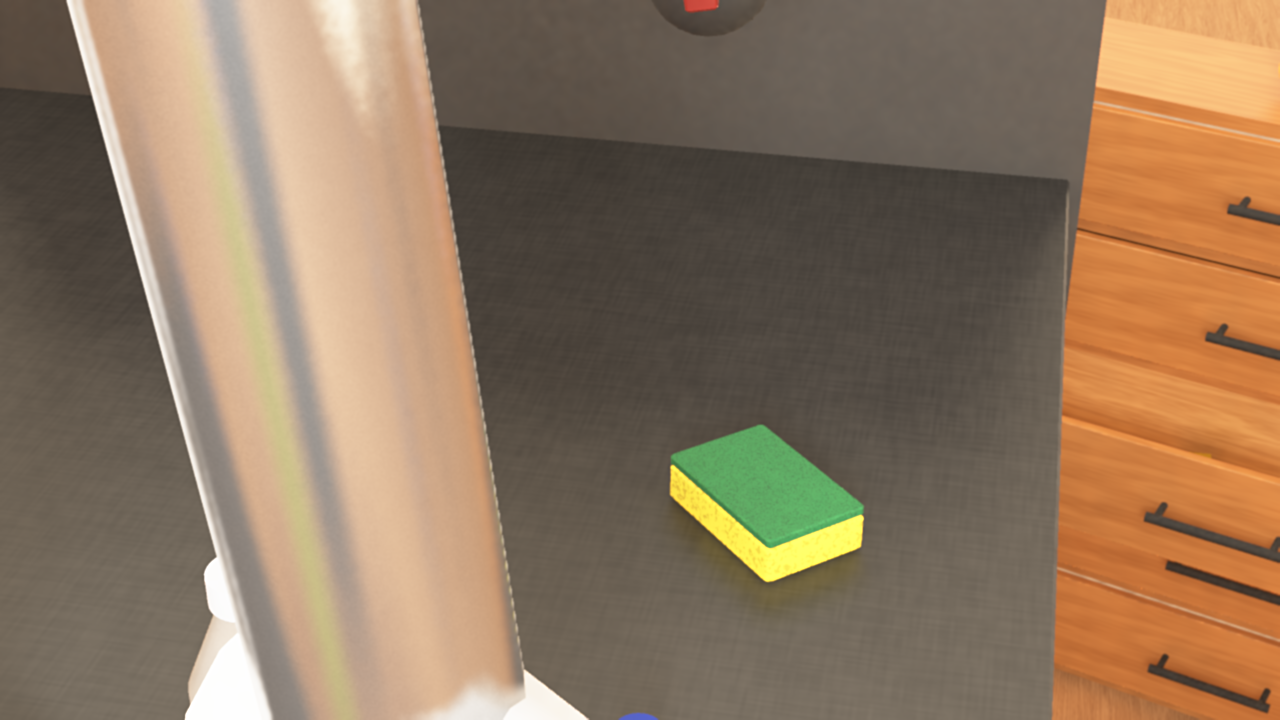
I'm trying to tell which is farther from the camera, the sponge @ (766, 502) or the surface at (1072, 97).

The surface at (1072, 97) is deeper.

Range to the surface at (491, 413)?

That's 1.17 m.

Need to know if the surface at (709, 230) is further from the camera than the surface at (192, 565). True or false?

True.

